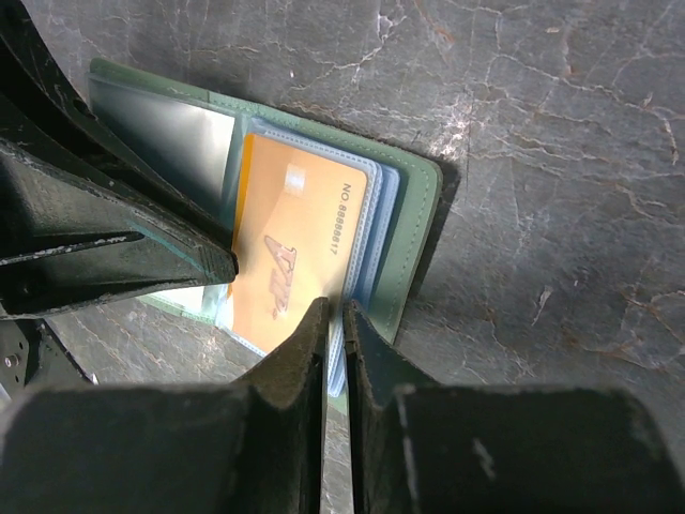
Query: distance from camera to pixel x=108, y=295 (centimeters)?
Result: 15.6
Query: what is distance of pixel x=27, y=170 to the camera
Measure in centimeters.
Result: 13.3
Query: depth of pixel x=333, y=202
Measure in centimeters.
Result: 14.1
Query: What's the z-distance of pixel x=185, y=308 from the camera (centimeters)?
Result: 20.5
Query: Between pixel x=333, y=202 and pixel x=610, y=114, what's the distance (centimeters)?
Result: 8.1
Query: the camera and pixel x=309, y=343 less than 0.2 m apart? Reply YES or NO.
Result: YES
